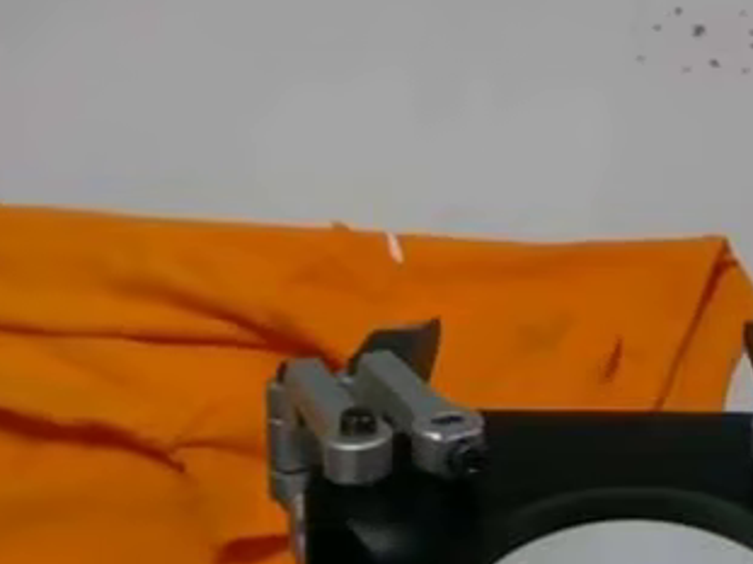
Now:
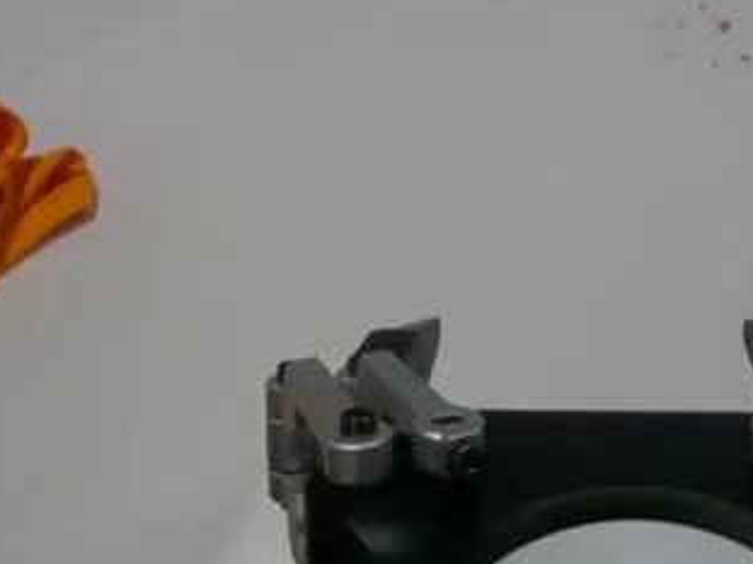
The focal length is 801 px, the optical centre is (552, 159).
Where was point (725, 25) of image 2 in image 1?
[705, 30]
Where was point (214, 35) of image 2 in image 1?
[211, 30]
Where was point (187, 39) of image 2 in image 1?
[185, 35]
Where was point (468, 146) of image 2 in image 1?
[450, 147]
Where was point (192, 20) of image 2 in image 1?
[190, 15]
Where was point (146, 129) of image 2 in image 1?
[144, 124]
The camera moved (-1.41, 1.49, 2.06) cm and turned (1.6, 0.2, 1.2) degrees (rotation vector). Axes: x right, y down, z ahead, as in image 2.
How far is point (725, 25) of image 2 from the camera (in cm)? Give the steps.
In image 1: (705, 30)
Lens distortion: small
Corrected for the turn = (705, 30) rotated by (-1.6, -0.2, -1.2) degrees = (699, 50)
Parallax in x = 699 − 725 = -26 px
Pixels from centre = 699 − 552 = 147 px
Depth = (focal length × move right − pixels from centre × move ahead) ÷ parallax = (801 × (-1.41) − 147 × 2.06) ÷ (-26) = (-1129.41 − 302.82) ÷ (-26) = -1432.23 ÷ (-26) = 55.1 cm
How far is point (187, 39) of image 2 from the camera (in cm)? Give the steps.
In image 1: (185, 35)
Lens distortion: small
Corrected for the turn = (185, 35) rotated by (-1.6, -0.2, -1.2) degrees = (181, 65)
Parallax in y = 65 − 39 = 26 px
Pixels from centre = 65 − 159 = -94 px
Depth = (focal length × move down − pixels from centre × move ahead) ÷ parallax = (801 × 1.49 − (-94) × 2.06) ÷ 26 = (1193.49 − (-193.64)) ÷ 26 = 1387.13 ÷ 26 = 53.4 cm
